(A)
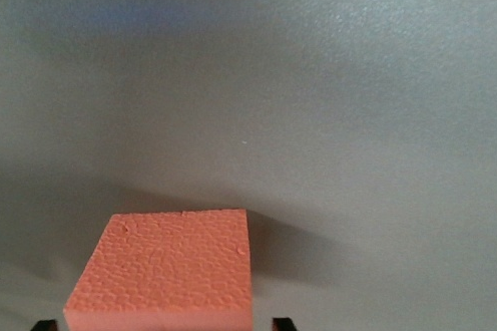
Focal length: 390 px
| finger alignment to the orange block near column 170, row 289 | right by 0.004 m and up by 0.030 m |
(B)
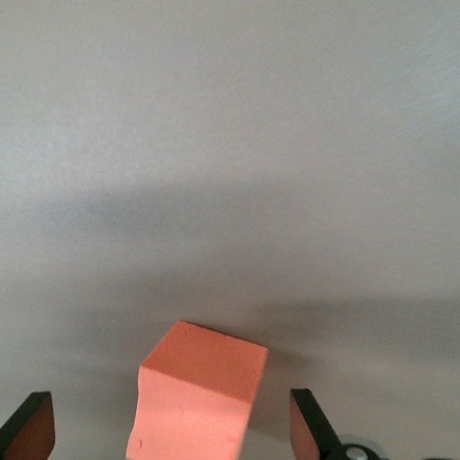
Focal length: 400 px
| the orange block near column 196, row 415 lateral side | right |
